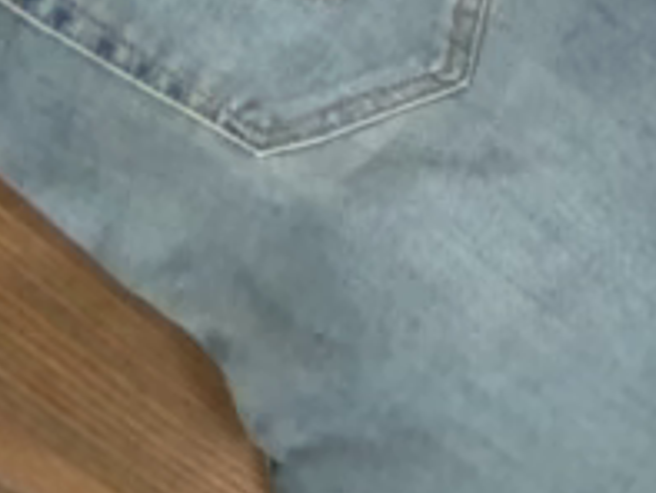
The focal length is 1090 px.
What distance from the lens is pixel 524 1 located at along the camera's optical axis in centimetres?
33.3

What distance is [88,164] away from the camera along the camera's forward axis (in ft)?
1.04

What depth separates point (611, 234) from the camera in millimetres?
338

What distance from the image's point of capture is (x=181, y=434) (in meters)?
0.32

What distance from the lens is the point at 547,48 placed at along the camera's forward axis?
13.17 inches

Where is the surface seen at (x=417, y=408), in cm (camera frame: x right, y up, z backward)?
(2.8, -4.9, -33.0)

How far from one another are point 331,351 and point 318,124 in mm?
66

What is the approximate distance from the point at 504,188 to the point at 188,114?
0.10 m

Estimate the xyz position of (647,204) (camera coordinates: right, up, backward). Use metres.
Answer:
(0.103, 0.014, -0.340)

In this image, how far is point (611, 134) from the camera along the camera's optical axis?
33.7cm

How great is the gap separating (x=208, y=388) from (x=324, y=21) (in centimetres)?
11.1

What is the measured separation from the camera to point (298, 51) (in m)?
0.33

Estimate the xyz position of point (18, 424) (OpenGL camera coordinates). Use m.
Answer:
(-0.082, -0.049, -0.316)

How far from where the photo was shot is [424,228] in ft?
1.08

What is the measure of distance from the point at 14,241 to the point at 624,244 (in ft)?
0.58

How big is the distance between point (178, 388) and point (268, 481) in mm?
38

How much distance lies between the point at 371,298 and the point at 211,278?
4.6 centimetres

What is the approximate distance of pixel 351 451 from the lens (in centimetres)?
32.8
